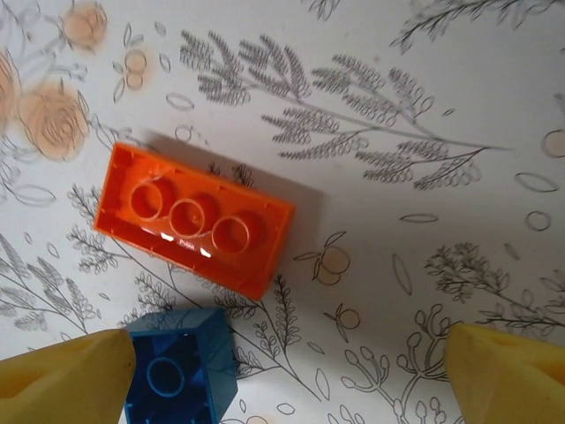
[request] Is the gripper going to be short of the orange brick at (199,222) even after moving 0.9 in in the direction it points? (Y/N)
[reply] Y
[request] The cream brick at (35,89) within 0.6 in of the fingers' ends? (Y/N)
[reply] I'd need a view that shows the cream brick, and this one doesn't.
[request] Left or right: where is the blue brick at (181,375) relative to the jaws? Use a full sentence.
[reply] The blue brick at (181,375) lies to the gripper's left.
